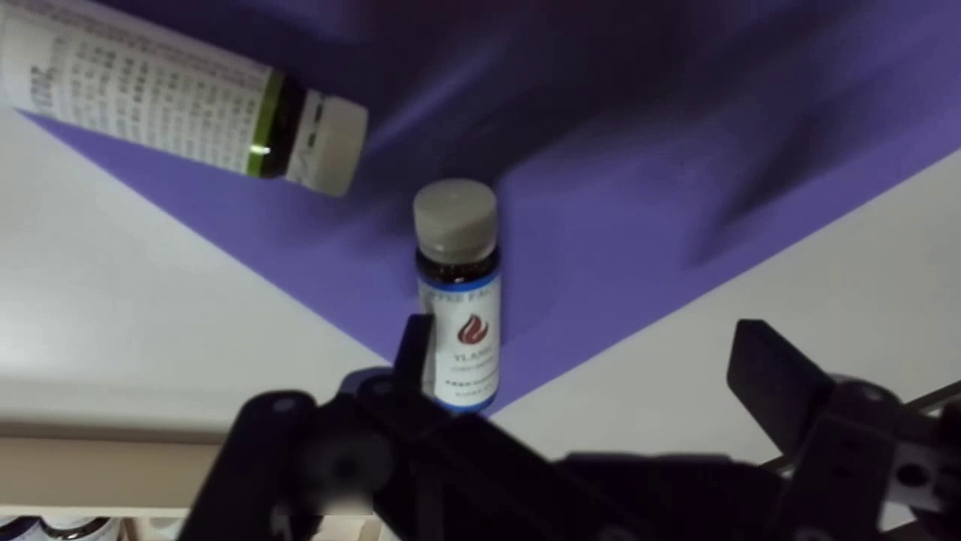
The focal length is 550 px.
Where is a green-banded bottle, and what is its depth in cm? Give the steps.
Location: (151, 90)
Edges: (159, 150), (191, 38)
Size in pixels = √((191 - 159)² + (150 - 38)²) = 116 px
Actual size ≈ 2.5 cm
Depth = focal length × actual size / size in pixels = 550 × 2.5 / 116 = 11.9 cm
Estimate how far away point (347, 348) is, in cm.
19.6
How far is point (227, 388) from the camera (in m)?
0.200
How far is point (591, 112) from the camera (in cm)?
15.1
